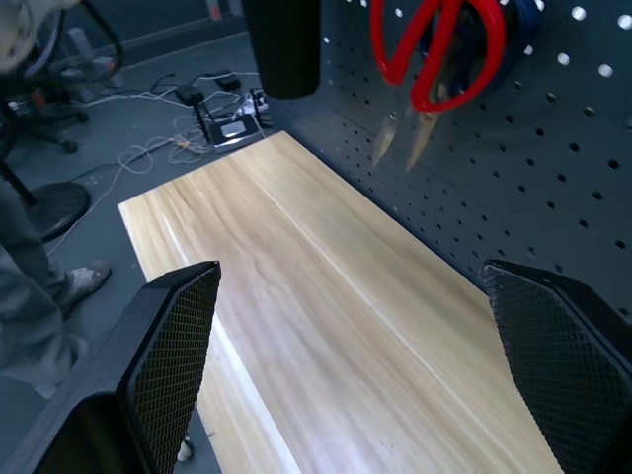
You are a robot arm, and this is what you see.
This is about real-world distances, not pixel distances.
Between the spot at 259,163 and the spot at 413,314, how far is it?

0.356 metres

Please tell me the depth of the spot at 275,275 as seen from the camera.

0.451 metres

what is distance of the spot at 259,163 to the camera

0.623 metres

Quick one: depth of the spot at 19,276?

0.851 metres

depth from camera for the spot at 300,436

0.323 metres

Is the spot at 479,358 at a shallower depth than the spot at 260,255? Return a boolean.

true

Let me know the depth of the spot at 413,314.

0.389 metres

